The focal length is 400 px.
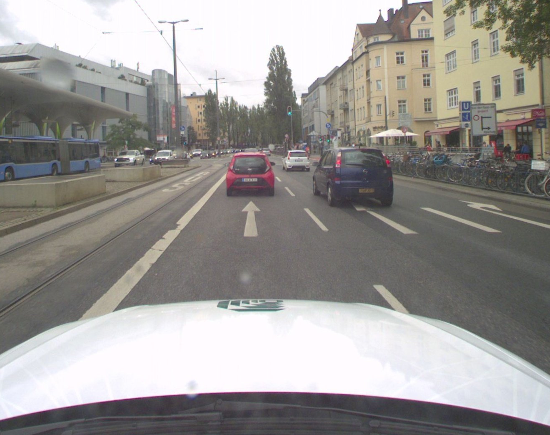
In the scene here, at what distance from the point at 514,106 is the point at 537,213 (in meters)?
26.5

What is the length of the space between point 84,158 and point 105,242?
104 feet

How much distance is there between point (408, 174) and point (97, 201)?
15.1 m

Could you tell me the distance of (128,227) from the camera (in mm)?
8028

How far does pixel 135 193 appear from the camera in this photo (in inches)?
583

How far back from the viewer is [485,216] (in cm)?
948

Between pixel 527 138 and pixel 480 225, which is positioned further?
pixel 527 138

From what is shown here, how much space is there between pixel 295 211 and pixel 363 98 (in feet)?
219

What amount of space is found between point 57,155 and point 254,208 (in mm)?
24936

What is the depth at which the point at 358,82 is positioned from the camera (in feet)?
242

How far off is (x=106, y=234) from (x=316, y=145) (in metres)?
64.8

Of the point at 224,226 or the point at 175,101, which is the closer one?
the point at 224,226

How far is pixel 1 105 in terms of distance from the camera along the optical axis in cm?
2975

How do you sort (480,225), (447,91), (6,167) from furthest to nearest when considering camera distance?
(447,91), (6,167), (480,225)

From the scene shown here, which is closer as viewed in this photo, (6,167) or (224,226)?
(224,226)

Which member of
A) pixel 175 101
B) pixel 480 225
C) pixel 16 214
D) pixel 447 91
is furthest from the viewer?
pixel 447 91

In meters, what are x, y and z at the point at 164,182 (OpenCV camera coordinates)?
(-5.59, -1.75, 19.96)

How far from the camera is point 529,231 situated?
25.4ft

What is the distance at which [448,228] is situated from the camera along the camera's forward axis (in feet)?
26.4

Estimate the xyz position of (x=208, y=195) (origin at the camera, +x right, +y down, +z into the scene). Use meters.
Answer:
(-2.28, -0.76, 13.54)

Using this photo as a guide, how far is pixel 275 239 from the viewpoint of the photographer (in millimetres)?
7169

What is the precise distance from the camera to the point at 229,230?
7708mm

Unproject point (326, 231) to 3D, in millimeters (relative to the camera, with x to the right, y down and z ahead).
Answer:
(934, 209, 7792)
